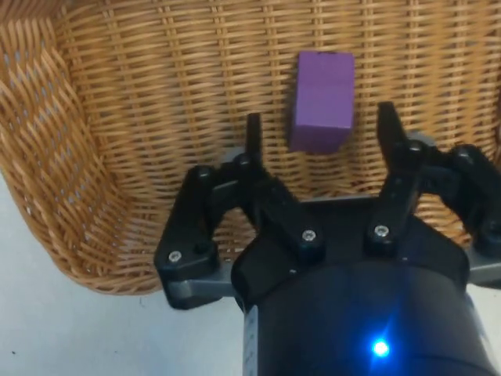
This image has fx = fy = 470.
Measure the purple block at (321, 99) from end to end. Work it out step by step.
Actual size ≈ 6.1 cm
Edges: (319, 154), (323, 52)
Size in the image = √((323 - 319)² + (154 - 52)²) = 102 px
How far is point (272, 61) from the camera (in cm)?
26.3
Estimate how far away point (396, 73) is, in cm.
26.6
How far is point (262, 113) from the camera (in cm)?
27.9
